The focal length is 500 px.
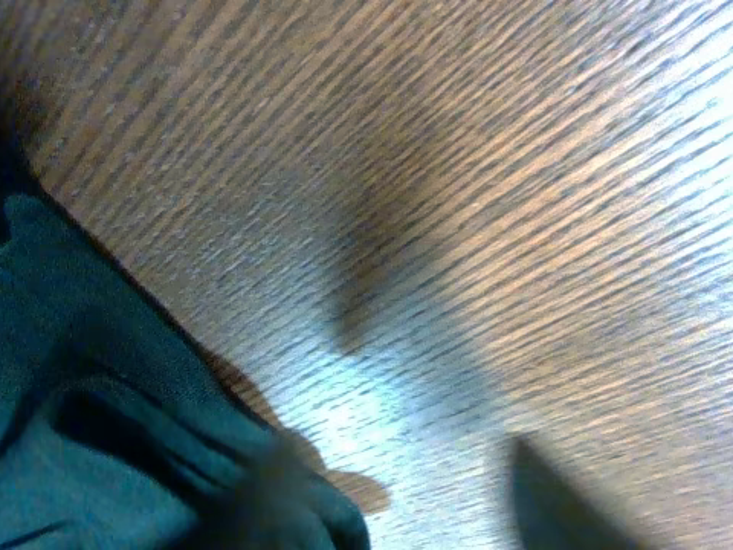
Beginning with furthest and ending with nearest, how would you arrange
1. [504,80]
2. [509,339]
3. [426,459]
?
[426,459] → [509,339] → [504,80]

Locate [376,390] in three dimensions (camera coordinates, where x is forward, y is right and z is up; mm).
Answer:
(103, 2, -24)

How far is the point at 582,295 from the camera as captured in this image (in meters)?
0.080

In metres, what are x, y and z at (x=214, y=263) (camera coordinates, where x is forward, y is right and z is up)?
(0.095, -0.028, 0.002)

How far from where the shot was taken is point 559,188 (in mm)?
71

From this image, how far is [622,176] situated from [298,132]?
0.158ft

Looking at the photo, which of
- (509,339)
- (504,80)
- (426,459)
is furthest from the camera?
(426,459)

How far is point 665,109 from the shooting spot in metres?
0.062

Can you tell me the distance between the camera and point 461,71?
6.6 centimetres

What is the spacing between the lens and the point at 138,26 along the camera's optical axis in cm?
7.4

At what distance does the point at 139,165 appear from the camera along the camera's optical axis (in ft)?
0.285

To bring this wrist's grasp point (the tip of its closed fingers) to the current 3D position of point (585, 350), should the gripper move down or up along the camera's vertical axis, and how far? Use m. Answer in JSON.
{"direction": "up", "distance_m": 0.021}

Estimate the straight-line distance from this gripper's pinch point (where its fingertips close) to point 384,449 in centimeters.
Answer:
2.0

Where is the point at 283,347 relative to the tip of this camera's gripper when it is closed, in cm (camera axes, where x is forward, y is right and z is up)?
(0.8, -2.4, 2.0)

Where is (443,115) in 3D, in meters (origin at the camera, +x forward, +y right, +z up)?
(0.070, 0.011, 0.023)

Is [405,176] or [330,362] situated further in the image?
[330,362]

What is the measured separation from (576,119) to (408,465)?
0.084 meters

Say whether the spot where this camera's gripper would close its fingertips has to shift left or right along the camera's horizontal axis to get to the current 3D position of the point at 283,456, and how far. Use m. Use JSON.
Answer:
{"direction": "left", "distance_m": 0.021}

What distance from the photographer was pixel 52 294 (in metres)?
0.104

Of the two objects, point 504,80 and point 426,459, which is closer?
point 504,80

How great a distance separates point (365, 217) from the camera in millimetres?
82

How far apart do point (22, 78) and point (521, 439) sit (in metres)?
0.111

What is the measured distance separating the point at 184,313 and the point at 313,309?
2.9cm

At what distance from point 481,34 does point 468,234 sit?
0.097 ft

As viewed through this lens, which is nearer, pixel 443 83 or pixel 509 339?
pixel 443 83

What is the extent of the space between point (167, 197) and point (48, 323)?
45mm

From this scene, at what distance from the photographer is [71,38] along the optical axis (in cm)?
7.7
